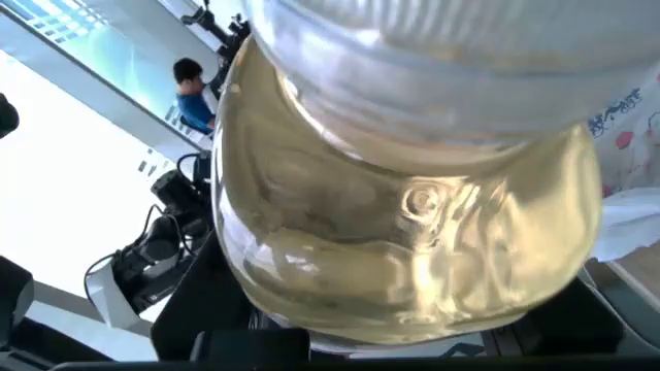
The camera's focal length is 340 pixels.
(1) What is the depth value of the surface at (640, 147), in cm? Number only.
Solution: 47.4
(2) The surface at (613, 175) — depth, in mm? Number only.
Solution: 482
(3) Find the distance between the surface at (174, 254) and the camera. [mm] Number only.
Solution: 693
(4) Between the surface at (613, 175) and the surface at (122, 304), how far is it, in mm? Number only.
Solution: 921
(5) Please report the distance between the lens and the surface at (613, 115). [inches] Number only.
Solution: 18.8
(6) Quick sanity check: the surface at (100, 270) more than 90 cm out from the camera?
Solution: Nope.
